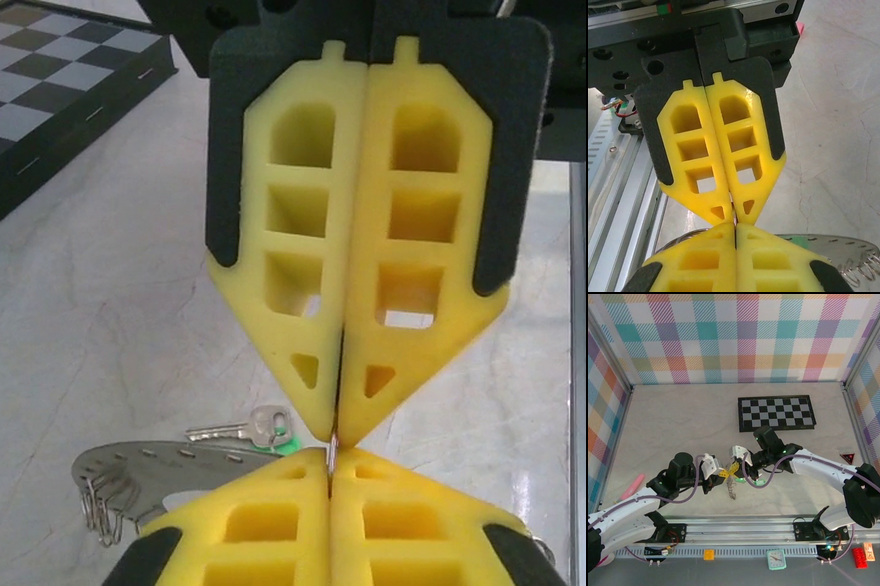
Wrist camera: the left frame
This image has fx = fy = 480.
hand lateral shift for the keys located at (237, 430)	5 cm to the left.
the keys located at (237, 430) distance along gripper axis	12 cm.
